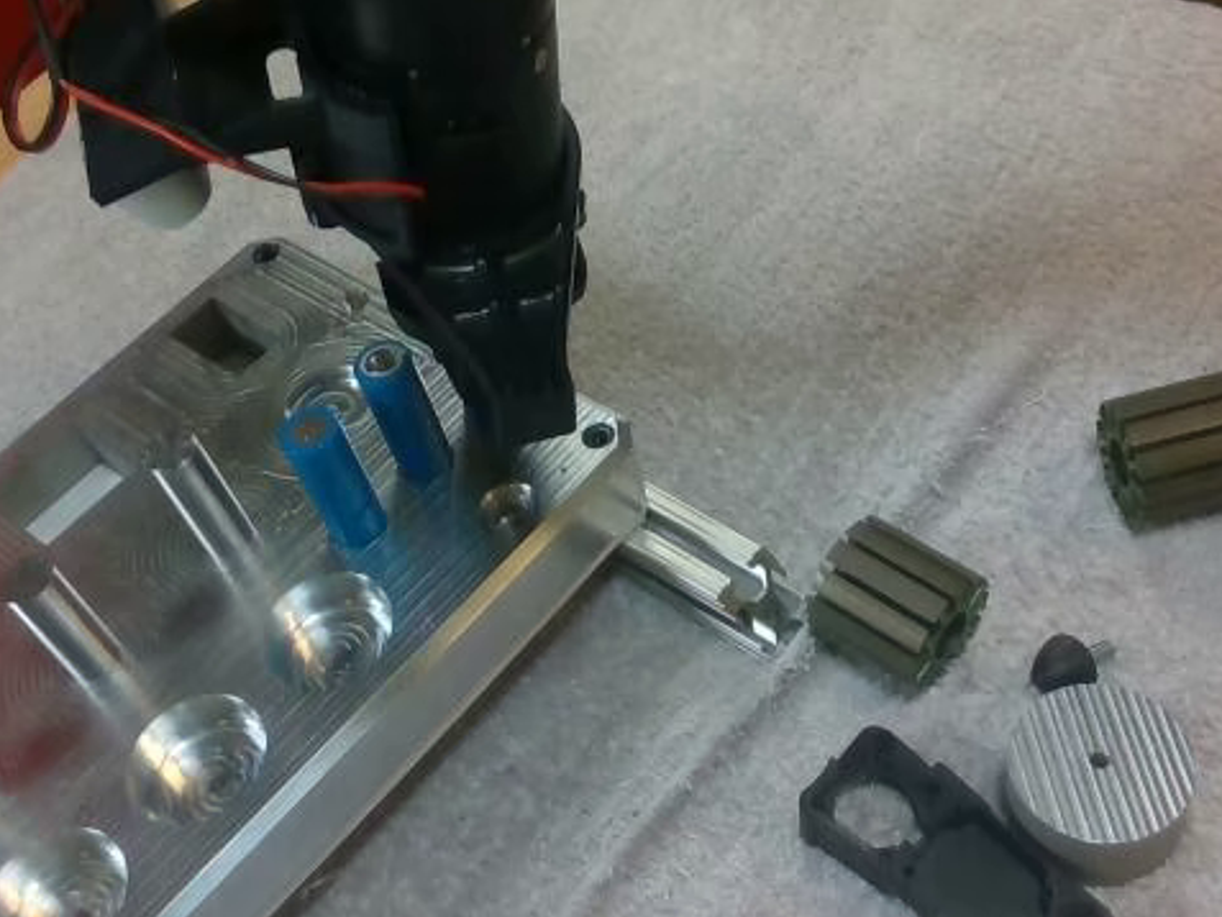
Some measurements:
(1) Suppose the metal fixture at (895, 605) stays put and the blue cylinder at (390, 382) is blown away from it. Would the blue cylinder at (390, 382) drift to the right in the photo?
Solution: No
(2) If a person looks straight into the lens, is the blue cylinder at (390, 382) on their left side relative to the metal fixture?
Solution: No
